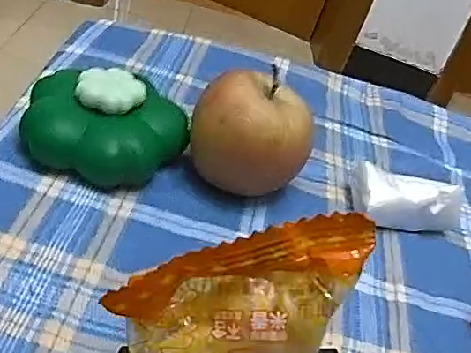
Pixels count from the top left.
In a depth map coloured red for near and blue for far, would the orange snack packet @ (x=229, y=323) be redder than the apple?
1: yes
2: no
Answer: 1
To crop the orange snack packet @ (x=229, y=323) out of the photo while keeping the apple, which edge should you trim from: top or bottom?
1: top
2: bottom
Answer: 2
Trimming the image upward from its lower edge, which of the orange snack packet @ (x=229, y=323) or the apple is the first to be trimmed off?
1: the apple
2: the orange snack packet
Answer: 2
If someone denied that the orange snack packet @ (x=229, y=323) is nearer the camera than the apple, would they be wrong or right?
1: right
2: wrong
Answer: 2
